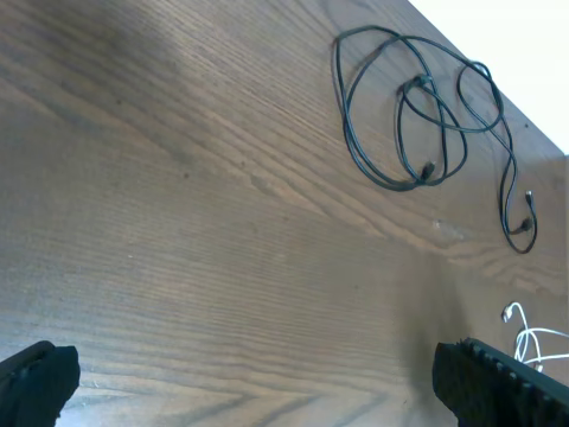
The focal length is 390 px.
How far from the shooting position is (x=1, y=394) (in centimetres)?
6.6

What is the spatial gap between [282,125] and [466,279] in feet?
1.266

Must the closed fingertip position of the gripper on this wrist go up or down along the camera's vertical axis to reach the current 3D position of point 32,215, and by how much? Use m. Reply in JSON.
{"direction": "up", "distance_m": 0.033}

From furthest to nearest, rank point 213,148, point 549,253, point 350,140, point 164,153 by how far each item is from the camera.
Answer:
point 549,253
point 350,140
point 213,148
point 164,153

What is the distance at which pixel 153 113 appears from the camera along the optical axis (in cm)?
29.7

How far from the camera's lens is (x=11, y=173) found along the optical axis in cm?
23.3

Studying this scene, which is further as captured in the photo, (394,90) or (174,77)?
(394,90)

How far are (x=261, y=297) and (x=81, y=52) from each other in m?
0.245

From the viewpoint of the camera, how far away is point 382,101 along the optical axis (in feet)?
1.603

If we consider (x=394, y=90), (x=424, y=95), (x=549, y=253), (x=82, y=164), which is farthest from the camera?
(x=549, y=253)

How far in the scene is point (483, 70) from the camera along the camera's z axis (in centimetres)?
66.4

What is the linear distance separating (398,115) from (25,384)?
19.77 inches

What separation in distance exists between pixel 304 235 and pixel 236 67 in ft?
0.568

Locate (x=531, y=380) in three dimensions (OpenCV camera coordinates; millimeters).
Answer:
(43, 29, 71)

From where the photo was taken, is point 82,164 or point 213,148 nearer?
point 82,164

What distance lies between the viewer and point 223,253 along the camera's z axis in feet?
1.082

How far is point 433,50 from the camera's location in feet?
1.888

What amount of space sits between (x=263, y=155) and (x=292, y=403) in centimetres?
23.7

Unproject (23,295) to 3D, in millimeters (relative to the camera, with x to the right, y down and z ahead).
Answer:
(-168, 53, 233)

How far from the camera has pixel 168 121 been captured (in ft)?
1.001

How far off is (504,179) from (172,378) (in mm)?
647

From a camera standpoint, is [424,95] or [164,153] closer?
[164,153]

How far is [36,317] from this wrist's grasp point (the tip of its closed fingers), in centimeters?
21.1

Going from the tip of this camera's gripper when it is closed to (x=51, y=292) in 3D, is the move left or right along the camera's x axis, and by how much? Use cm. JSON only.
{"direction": "left", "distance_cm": 14.7}

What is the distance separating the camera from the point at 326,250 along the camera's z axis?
40.9 cm

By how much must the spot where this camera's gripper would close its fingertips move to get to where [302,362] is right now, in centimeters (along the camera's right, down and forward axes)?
(2.6, 11.2, 28.4)

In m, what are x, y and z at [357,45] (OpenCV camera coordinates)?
(0.085, -0.199, 0.464)
